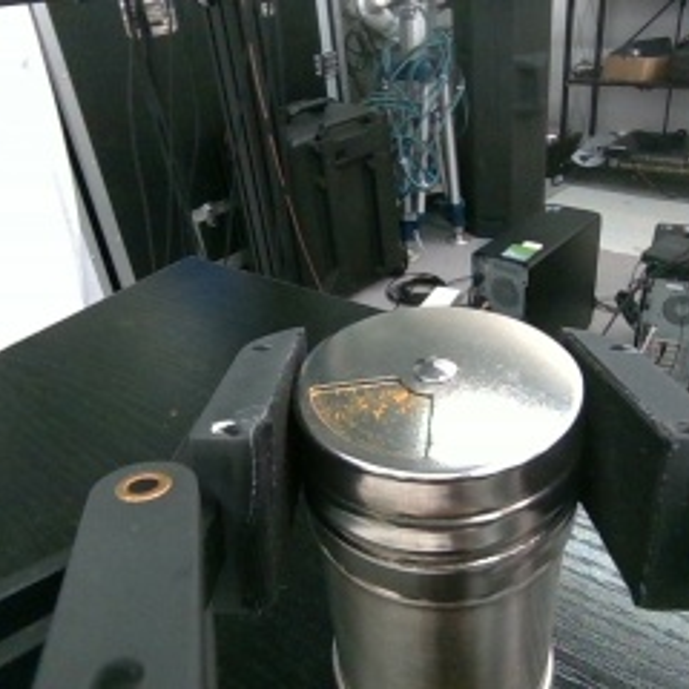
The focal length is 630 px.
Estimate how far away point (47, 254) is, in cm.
161.4
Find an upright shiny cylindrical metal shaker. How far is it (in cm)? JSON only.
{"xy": [437, 475], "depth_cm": 6.7}
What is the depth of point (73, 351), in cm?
25.9
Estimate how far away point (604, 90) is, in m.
2.930
